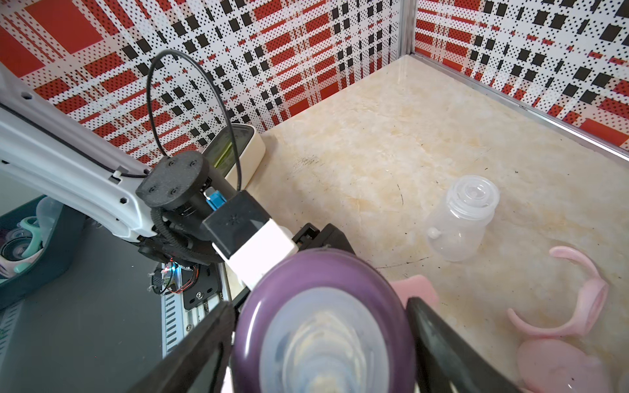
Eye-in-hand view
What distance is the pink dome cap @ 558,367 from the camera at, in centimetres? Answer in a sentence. The estimated depth of the pink dome cap @ 558,367 from the camera is 24.3 centimetres.
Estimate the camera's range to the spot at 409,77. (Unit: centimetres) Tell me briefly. The spot at 409,77 is at a depth of 64.8 centimetres.
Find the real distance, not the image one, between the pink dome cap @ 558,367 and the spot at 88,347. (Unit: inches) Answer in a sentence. The vector from the pink dome cap @ 558,367 to the spot at 88,347 has a length of 28.4 inches.
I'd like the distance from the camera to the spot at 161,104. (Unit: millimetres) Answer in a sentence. Along the camera's viewing axis, the spot at 161,104 is 542 millimetres out.
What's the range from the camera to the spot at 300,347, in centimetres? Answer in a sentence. The spot at 300,347 has a depth from the camera of 7.1 centimetres.
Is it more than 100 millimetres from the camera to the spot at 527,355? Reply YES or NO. YES
